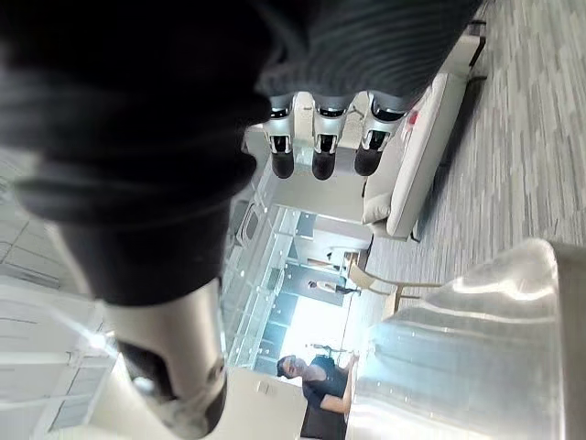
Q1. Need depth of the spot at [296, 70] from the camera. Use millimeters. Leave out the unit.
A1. 81

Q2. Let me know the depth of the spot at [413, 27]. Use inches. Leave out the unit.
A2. 2.8

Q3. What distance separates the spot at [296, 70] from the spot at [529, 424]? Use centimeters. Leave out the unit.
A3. 19.1

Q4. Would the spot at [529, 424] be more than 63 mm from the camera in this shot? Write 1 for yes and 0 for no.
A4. 1

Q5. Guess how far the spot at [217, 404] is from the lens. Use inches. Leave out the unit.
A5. 3.7

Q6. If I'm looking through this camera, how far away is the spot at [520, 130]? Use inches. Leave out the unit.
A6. 55.6

